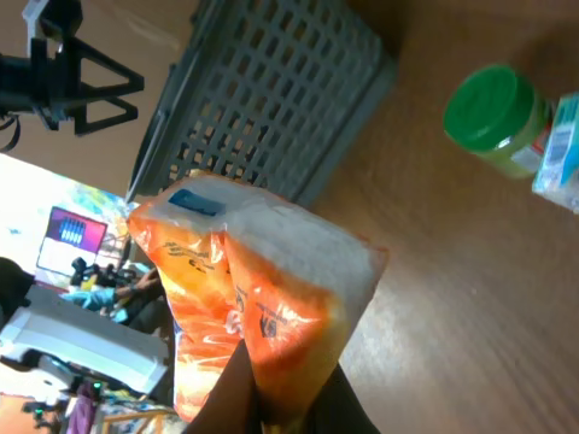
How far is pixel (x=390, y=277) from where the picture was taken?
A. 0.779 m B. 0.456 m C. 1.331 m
B
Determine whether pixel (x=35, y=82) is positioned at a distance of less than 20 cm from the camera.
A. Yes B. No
B
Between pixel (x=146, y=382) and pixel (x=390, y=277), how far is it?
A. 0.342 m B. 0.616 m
A
